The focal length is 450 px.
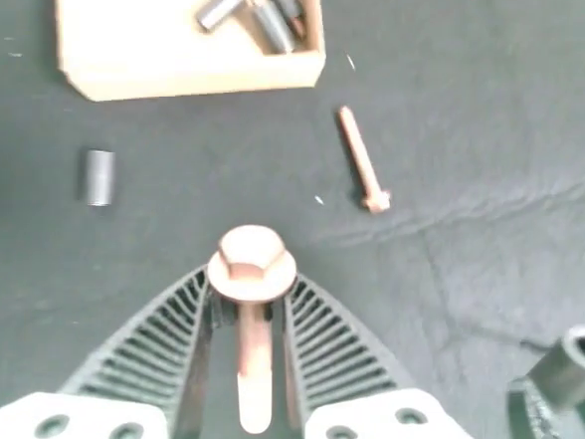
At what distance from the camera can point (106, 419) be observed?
0.229ft

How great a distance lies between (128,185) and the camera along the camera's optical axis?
28.4 cm

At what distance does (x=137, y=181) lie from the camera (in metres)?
0.28

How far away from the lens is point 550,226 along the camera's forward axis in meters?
0.31

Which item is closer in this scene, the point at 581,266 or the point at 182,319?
the point at 182,319

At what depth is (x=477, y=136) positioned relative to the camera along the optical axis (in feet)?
0.98

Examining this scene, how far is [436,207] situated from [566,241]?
95 mm

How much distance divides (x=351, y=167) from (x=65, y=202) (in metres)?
0.18

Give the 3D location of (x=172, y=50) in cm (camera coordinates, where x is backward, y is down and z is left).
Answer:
(-28.0, -10.6, 7.5)

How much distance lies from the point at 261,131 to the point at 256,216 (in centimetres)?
5.3

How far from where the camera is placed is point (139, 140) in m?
0.28

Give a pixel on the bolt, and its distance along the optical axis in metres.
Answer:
(254, 326), 0.116 metres

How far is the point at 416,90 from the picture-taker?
29.0 centimetres

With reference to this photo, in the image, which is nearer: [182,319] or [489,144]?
[182,319]

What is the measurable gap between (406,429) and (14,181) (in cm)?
28.7

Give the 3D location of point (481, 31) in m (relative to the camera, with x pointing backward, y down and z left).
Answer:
(-0.296, -0.122, -0.122)

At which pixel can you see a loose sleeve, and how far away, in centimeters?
[98,176], 27.7 centimeters

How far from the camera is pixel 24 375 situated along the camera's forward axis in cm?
27.8
